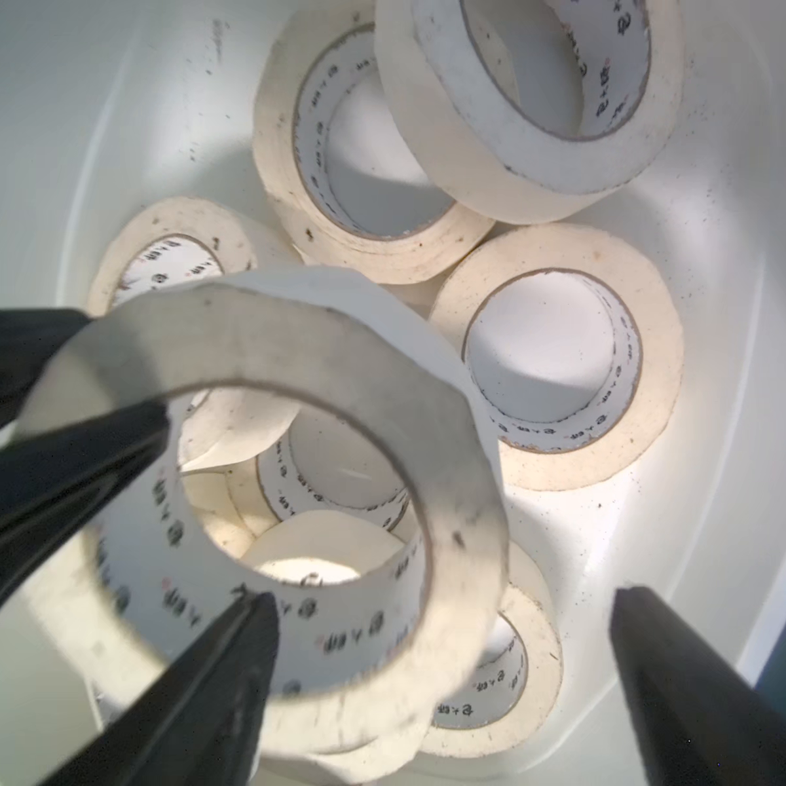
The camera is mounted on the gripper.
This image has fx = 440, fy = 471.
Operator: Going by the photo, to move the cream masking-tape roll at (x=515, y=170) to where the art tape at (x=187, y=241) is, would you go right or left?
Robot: left
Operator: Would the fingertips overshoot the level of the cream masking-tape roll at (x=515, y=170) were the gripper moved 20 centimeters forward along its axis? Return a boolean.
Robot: true
